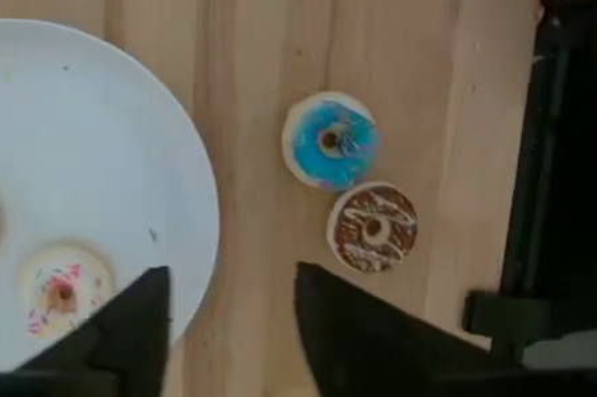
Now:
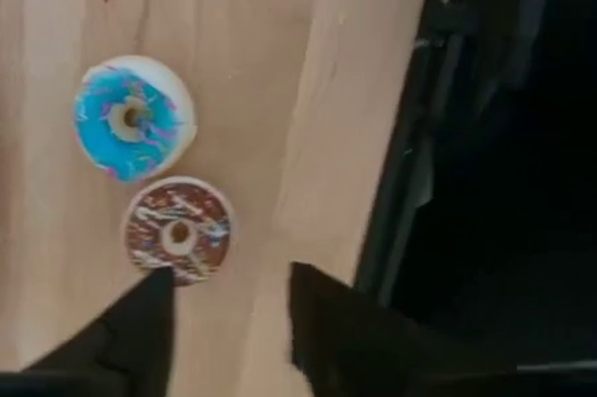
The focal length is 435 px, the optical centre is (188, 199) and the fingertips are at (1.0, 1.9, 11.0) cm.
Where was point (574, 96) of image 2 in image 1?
out of view
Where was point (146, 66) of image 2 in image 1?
[343, 98]
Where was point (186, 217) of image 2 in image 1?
[385, 212]
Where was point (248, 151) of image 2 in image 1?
[415, 157]
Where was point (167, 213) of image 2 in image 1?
[371, 210]
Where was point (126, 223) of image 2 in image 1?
[335, 223]
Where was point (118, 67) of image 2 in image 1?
[328, 100]
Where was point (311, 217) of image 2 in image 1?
[467, 204]
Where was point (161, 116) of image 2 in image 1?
[362, 135]
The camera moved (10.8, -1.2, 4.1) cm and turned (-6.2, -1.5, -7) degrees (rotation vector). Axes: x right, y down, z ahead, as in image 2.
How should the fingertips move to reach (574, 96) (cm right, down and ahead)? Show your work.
Match in image 1: out of view, so can't triangulate
Depth ≈ 16.3 cm
Right of the camera ≈ 14.7 cm
Down from the camera ≈ -3.9 cm
Offset = (right, down, depth) − fingertips = (14.7, -3.9, 16.3) − (1.0, 1.9, 11.0) = (13.7, -5.8, 5.3) cm
Between the fingers? no
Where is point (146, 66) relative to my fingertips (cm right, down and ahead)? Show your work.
Match in image 1: (343, 98)
Lens distortion: small
Corrected for the turn = (343, 98) rotated by (6.2, 1.5, 7) degrees = (375, 67)
Parallax in x = 375 − 146 = 229 px
Pixels from centre = 375 − 188 = 187 px
Depth = (focal length × move right − pixels from centre × move ahead) ÷ parallax = (435 × 10.8 − 187 × 4.1) ÷ 229 = (4698 − 766.7) ÷ 229 = 3931.3 ÷ 229 = 17.2 cm
Right of the camera = (x − centre x) × depth ÷ focal length = (146 − 188) × 17.2 ÷ 435 = -1.7 cm
Down from the camera = (y − centre y) × depth ÷ focal length = (66 − 199) × 17.2 ÷ 435 = -5.3 cm
Offset = (right, down, depth) − fingertips = (-1.7, -5.3, 17.2) − (1.0, 1.9, 11.0) = (-2.7, -7.2, 6.2) cm
Between the fingers? no
